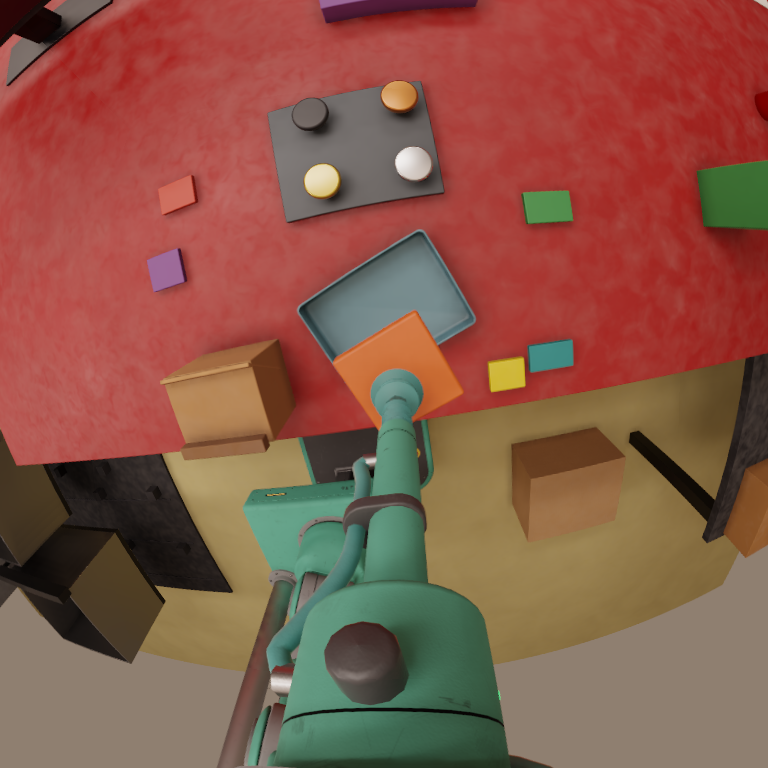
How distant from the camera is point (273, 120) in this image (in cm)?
45.9

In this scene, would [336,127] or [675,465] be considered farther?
[675,465]

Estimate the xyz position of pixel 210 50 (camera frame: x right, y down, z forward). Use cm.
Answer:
(-29.9, -57.5, 41.7)

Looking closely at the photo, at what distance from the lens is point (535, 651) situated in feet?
7.562

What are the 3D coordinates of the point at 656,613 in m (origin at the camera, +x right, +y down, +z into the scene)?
(2.351, 1.980, 2.213)

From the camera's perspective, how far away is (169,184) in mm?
492

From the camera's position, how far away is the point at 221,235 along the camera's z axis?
0.535m

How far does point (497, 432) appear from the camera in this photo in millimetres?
1649

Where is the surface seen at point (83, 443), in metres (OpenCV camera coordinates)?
(-0.710, 0.141, 0.683)

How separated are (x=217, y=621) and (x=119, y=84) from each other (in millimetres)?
3098

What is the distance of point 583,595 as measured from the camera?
2.060 metres

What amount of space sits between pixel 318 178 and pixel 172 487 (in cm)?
191.8

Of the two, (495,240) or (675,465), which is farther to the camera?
(675,465)

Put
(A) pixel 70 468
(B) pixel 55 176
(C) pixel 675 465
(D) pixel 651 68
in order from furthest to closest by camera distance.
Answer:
(A) pixel 70 468 → (C) pixel 675 465 → (B) pixel 55 176 → (D) pixel 651 68

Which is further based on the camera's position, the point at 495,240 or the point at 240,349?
the point at 240,349

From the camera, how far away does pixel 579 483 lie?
4.560 feet

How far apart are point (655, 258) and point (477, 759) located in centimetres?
72.5

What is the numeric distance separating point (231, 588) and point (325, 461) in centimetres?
146.6

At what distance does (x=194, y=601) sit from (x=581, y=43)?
3.318 metres

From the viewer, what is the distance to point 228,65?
431 mm

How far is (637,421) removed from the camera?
1614 millimetres

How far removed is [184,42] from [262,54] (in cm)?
17.5

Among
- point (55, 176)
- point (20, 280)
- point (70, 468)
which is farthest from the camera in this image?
point (70, 468)
